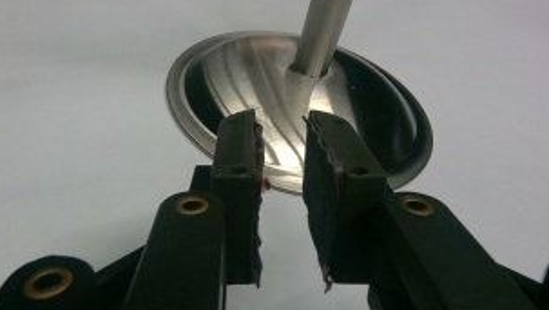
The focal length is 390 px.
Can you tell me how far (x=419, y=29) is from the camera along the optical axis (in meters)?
0.337

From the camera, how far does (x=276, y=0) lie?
0.320 meters

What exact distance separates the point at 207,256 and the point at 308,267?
3.53 inches

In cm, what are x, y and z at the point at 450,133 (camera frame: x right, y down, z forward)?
(9.8, -1.2, 22.7)

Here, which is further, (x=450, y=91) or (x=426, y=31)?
(x=426, y=31)

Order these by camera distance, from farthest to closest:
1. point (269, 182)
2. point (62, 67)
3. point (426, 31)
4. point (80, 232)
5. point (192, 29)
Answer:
point (426, 31)
point (192, 29)
point (62, 67)
point (269, 182)
point (80, 232)

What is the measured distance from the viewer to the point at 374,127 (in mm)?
206

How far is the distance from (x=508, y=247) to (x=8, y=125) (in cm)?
21.6

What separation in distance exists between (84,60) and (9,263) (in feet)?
0.404

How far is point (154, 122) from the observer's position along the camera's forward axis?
0.180 meters

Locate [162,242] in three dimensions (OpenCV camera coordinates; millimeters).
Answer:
(-18, 14, 61)

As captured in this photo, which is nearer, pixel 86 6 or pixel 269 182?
pixel 269 182

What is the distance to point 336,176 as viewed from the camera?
7.7 cm

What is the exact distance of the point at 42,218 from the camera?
131 millimetres

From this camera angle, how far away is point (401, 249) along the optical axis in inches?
2.56

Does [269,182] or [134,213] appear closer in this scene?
[134,213]

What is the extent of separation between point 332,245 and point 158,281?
0.127ft

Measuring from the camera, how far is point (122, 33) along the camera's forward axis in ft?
0.764

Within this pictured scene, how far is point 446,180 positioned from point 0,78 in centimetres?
22.0

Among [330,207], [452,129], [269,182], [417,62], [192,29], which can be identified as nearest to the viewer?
[330,207]

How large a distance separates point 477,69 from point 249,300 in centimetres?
25.8

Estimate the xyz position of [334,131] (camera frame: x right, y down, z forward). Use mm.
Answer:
(14, -6, 92)

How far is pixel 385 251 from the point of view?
0.071 m
